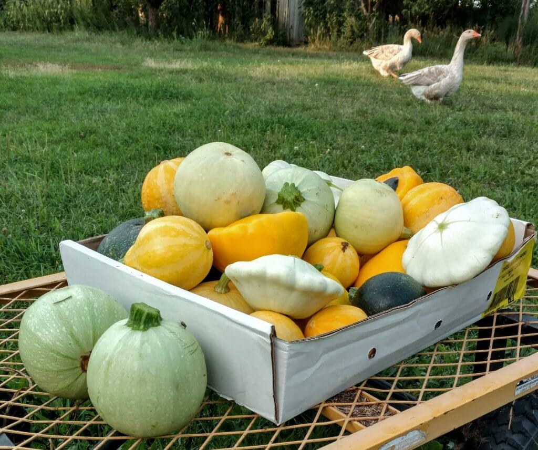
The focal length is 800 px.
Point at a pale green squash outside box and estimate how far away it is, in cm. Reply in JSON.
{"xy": [65, 337], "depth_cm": 94.0}
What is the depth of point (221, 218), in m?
1.128
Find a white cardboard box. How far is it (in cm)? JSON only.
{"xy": [298, 361], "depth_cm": 86.7}
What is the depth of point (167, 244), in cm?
102.8
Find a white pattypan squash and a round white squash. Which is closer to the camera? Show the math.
White pattypan squash: pixel (283, 285), depth: about 96.1 cm
Round white squash: pixel (147, 374), depth: about 87.0 cm
Comparison: 87.0 < 96.1
Answer: round white squash
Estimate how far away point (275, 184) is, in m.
1.227
